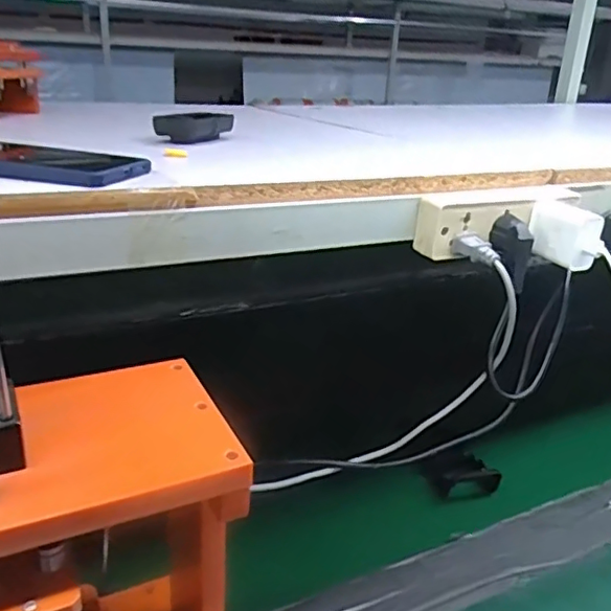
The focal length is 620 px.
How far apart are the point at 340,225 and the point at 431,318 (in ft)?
3.574

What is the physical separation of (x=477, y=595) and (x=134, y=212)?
545 millimetres

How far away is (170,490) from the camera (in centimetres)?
29.5

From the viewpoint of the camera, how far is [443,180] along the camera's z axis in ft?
1.819

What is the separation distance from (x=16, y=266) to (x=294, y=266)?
100.8 cm

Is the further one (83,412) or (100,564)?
(100,564)

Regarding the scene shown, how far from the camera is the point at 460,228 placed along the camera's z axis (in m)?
0.534

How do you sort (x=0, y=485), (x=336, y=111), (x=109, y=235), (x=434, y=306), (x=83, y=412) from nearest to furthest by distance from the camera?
(x=0, y=485)
(x=83, y=412)
(x=109, y=235)
(x=336, y=111)
(x=434, y=306)

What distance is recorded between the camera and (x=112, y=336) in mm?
1171

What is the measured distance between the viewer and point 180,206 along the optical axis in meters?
0.446

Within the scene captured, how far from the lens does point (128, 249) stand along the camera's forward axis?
437mm

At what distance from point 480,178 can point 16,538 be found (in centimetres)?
47.7

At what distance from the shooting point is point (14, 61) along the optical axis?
2.903 ft

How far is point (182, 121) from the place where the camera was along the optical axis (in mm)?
655

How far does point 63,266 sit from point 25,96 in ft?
2.019

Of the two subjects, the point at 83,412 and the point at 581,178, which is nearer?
the point at 83,412

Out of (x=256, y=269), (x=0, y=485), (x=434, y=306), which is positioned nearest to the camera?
(x=0, y=485)

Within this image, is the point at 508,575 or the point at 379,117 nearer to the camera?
the point at 508,575

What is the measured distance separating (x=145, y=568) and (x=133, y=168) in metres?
0.397

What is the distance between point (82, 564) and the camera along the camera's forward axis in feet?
1.857

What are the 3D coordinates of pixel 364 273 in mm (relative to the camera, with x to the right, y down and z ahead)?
(141, -76, 1468)

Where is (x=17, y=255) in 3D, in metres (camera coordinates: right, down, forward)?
(-0.169, -0.029, 0.361)

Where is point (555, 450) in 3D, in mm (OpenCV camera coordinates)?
(382, 222, 944)
